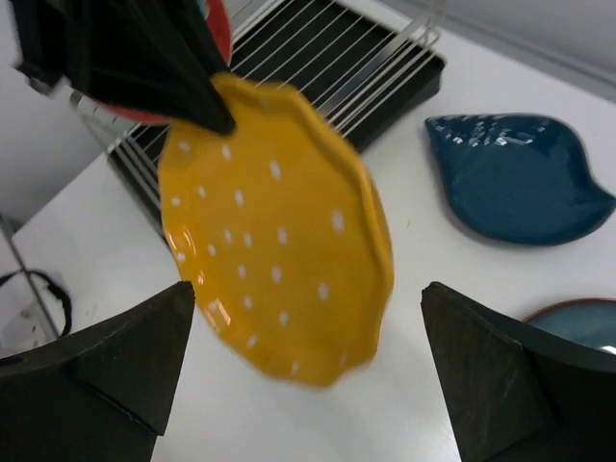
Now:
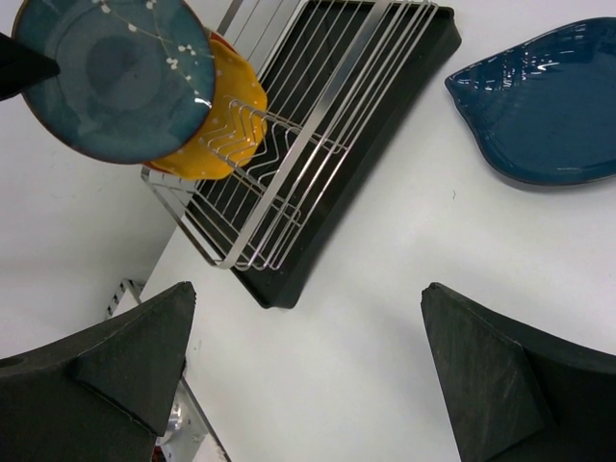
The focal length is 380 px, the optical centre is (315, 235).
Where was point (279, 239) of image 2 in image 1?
hidden
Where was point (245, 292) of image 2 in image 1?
[168, 263]
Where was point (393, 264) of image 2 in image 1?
hidden
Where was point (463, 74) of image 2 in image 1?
[439, 121]
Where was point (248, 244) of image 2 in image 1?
hidden
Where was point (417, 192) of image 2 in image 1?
hidden
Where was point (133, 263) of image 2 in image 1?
[8, 195]
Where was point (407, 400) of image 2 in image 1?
[331, 400]
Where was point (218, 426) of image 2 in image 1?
hidden
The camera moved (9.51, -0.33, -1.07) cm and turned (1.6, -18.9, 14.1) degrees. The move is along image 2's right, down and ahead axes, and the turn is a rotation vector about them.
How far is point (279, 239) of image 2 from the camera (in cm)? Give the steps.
In image 1: hidden, so can't triangulate
Depth by eye ≈ 43.8 cm
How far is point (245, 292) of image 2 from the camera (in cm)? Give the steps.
In image 1: (168, 263)
Lens distortion: small
With the camera's turn undone = (168, 263) rotated by (-1.6, 18.9, -14.1) degrees = (310, 290)
Shift in x = 310 − 245 = 65 px
Pixels from centre = 310 − 315 = -5 px
Depth = (focal length × move right − pixels from centre × move ahead) / shift = (380 × 9.51 − (-5) × (-1.07)) / 65 = (3613.8 − 5.35) / 65 = 3608.45 / 65 = 55.5 cm
